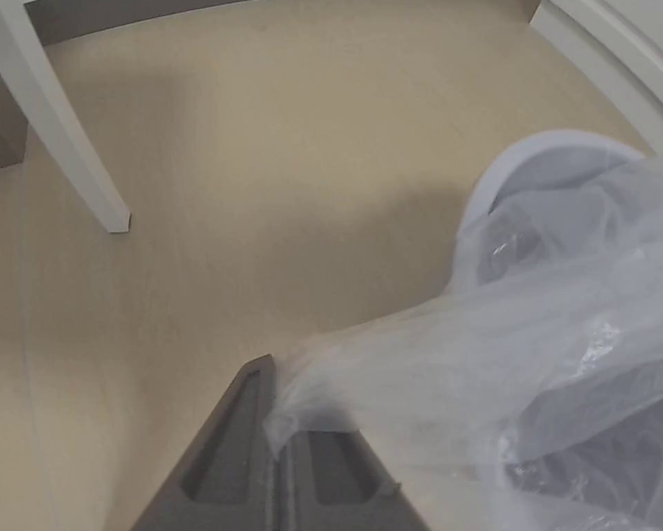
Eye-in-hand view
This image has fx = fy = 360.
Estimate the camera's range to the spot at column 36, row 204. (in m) 0.345 m.
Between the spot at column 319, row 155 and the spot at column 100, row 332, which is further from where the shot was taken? The spot at column 319, row 155.
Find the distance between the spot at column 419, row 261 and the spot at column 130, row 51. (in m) 0.554 m.
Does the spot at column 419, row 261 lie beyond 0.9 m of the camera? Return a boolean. False
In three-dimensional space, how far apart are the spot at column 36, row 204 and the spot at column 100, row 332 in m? 0.191 m.
